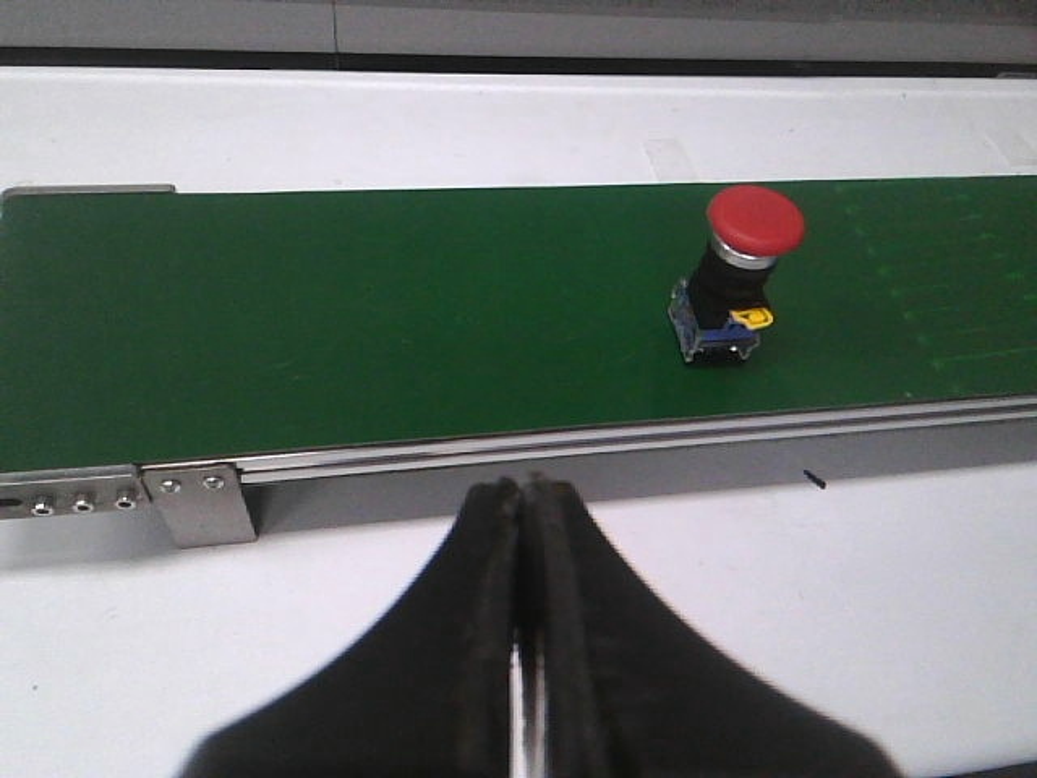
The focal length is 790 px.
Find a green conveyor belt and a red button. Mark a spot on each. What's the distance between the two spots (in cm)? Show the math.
Green conveyor belt: at (179, 324), depth ≈ 34.2 cm
Red button: at (754, 219), depth ≈ 31.7 cm
Difference in the image plane ≈ 24.2 cm
Depth difference = 34.2 − 31.7 = 2.5 cm
Distance = √(difference in the image plane² + depth difference²) = √(24.2² + 2.5²) = 24.3 cm
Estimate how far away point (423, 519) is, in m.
0.376
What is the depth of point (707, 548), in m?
0.383
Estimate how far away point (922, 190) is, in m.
0.453
